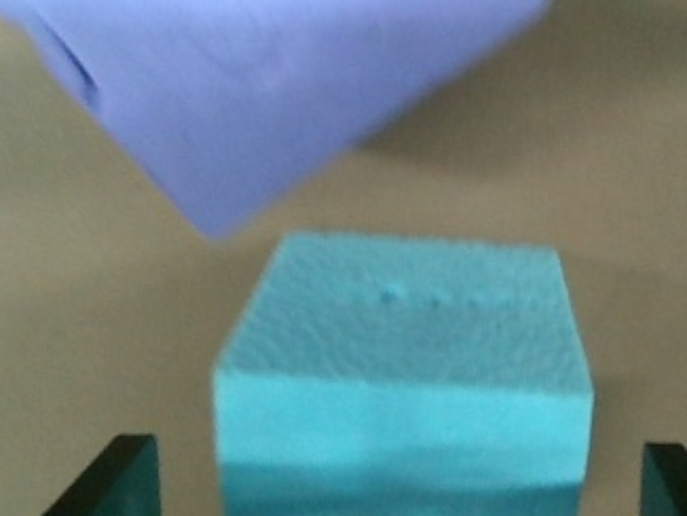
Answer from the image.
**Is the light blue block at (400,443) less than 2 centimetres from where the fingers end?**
Nope

